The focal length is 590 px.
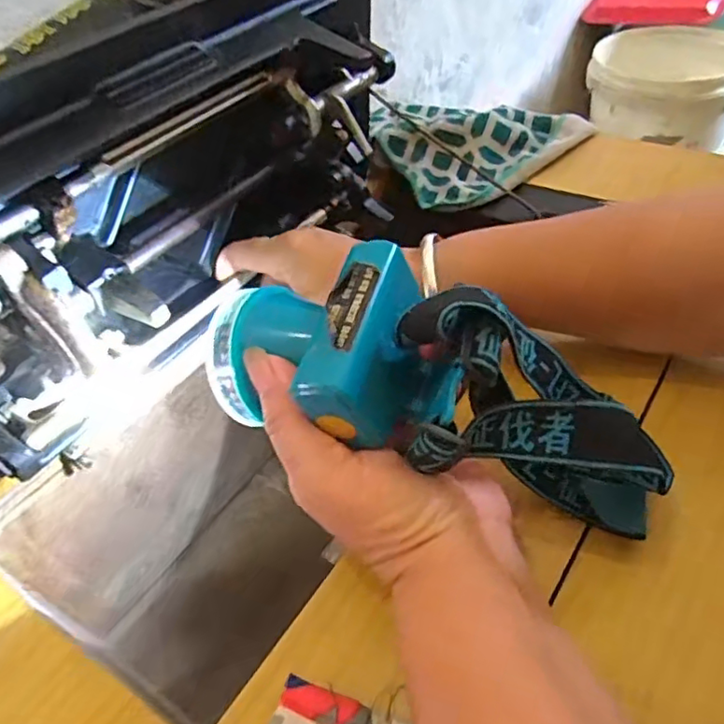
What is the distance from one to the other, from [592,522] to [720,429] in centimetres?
9.6

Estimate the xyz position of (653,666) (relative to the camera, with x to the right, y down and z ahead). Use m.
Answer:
(0.112, 0.117, 0.213)

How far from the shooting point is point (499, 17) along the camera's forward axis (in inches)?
43.82

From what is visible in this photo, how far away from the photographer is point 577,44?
130.7 centimetres

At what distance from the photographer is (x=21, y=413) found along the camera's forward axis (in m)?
0.319

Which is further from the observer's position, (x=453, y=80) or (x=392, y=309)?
(x=453, y=80)

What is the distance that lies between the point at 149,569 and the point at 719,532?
431 millimetres

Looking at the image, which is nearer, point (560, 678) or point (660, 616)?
point (560, 678)

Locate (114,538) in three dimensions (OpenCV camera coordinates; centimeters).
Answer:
(-19.0, 13.9, 47.9)

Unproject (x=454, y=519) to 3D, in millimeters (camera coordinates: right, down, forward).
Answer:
(34, 57, 208)

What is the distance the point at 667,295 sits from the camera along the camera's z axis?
27.0 cm

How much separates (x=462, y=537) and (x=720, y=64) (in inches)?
55.94

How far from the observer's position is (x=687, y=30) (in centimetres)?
121.1

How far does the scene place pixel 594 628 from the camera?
22.6cm

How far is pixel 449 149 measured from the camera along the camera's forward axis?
485 mm

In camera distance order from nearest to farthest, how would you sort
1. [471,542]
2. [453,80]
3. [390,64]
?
1. [471,542]
2. [390,64]
3. [453,80]

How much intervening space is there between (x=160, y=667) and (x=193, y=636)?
0.099 ft

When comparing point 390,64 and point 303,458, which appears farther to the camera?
point 390,64

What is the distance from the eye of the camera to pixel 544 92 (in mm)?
1290

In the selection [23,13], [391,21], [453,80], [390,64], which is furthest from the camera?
[453,80]

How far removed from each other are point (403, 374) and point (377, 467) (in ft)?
0.119

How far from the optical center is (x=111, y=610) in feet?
1.592

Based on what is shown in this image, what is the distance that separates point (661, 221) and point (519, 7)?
42.51 inches
